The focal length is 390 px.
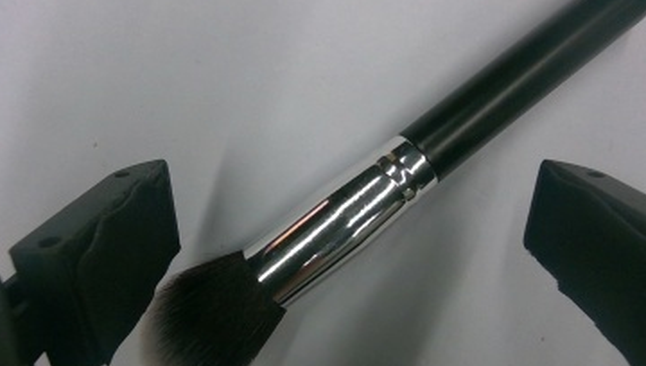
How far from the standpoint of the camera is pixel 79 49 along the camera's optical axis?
111mm

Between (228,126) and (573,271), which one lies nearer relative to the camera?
(573,271)

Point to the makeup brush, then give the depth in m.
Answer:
[374, 192], 0.098 m

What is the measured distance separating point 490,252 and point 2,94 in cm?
14.9

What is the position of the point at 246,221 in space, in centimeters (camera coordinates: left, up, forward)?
(2.2, -1.1, 11.4)

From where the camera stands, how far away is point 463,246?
0.381 ft

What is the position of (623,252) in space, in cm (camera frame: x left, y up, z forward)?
(-5.2, -1.2, 6.6)

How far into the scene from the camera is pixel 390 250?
0.12 m

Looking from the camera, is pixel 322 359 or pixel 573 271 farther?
pixel 322 359

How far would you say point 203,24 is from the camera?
112 mm

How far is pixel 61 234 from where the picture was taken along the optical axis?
0.06m

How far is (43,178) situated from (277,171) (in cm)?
6.7

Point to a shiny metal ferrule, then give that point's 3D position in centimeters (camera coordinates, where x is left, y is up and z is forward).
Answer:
(338, 223), at (-0.4, -1.0, 9.7)

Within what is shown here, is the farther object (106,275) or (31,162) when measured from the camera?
(31,162)

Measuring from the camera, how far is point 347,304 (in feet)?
0.38

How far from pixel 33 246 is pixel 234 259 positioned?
47 millimetres

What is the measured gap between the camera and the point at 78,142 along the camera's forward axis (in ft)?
0.36

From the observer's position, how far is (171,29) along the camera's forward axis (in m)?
0.11

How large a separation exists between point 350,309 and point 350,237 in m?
0.03
